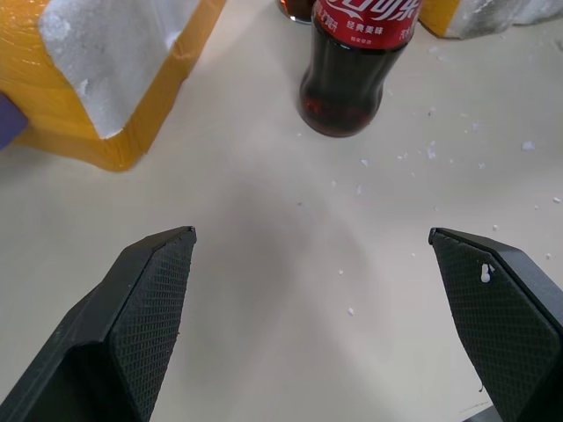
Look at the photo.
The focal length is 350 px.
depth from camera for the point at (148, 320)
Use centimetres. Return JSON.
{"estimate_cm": 7.0}
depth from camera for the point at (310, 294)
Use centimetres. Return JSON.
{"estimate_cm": 19.6}
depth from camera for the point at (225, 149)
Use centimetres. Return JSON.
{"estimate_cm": 23.2}
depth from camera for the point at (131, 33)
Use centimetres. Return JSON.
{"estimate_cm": 18.6}
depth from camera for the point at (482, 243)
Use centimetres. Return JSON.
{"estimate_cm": 8.1}
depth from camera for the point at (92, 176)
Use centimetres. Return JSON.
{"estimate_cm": 21.6}
